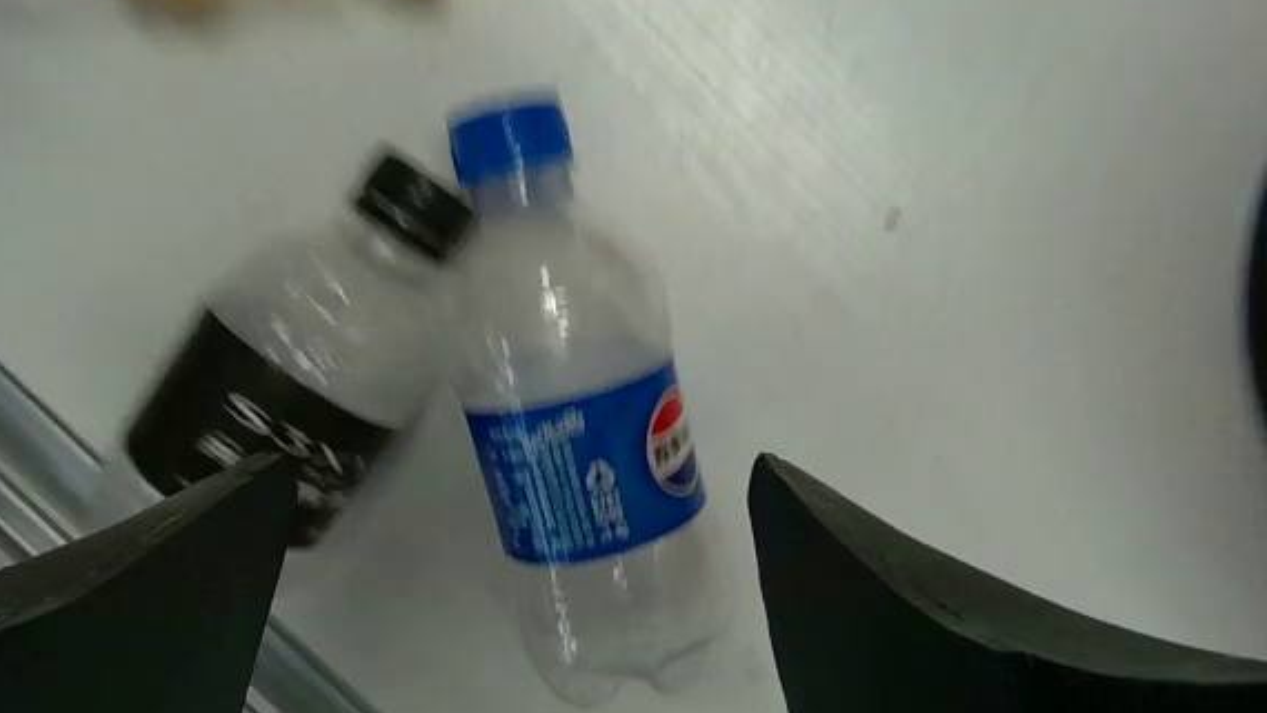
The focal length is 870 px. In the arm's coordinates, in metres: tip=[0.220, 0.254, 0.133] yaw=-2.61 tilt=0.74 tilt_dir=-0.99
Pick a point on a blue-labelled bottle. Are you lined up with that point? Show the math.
Blue-labelled bottle: pixel (563, 367)
Where the gripper would land if lowered straight down: (540, 414)
Error right in the picture ≈ 0.005 m
Error up in the picture ≈ 0.011 m
Picture right, in the arm's axes = (cos(yaw), sin(yaw)) = (cos(-2.61), sin(-2.61)) = (-0.862, -0.507)
Picture up, in the arm's axes = (-sin(yaw), cos(yaw)) = (0.507, -0.862)
Move = error right * picture right + error up * picture up = 0.005 * (-0.862, -0.507) + 0.011 * (0.507, -0.862) = (0.001, -0.012) m
Goal = tip + move = (0.220, 0.254) + (0.001, -0.012) = (0.221, 0.242) m
Length of the move = sqrt(0.001^2 + (-0.012)^2) = 0.012 m
Lined up (within 0.02 m)? 0.012 < 0.02, so yes
